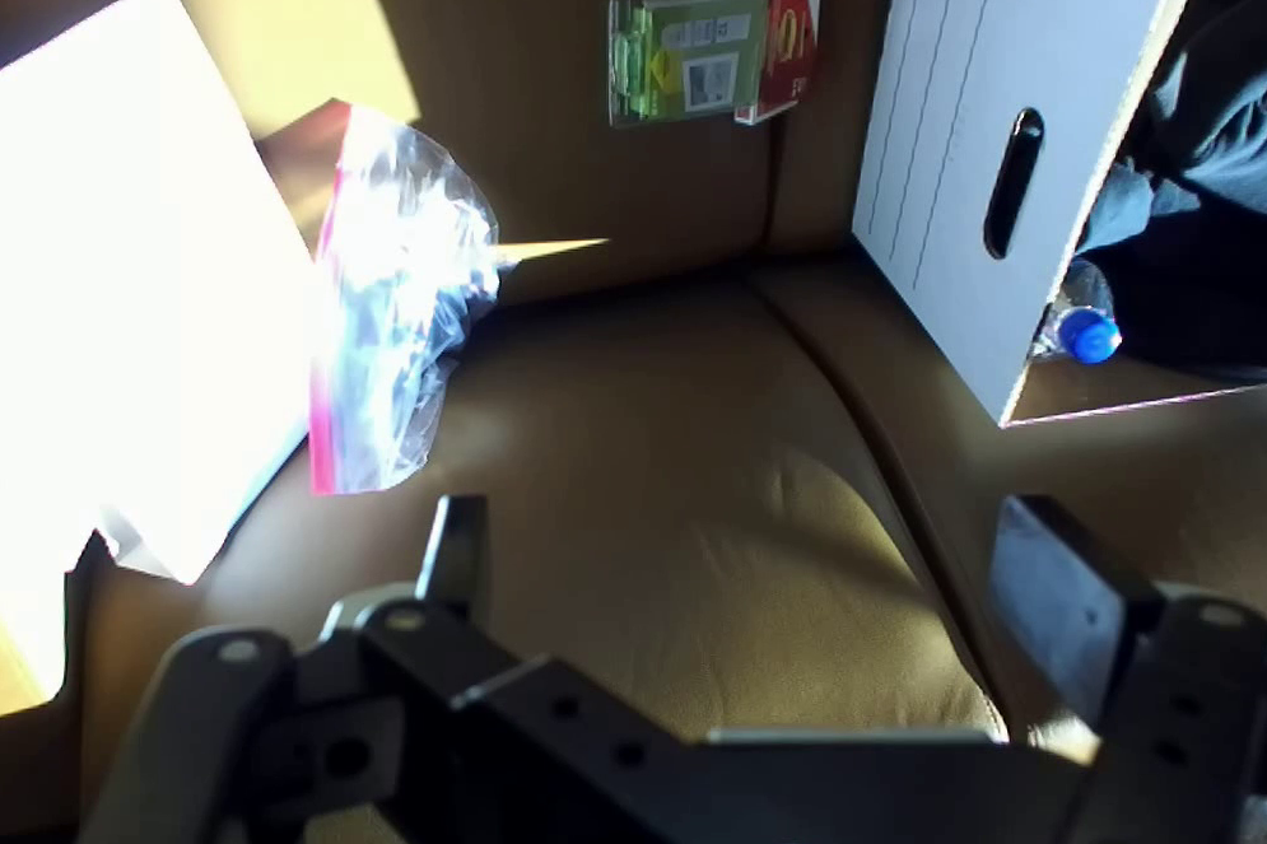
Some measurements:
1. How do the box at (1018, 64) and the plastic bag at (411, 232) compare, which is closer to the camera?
box
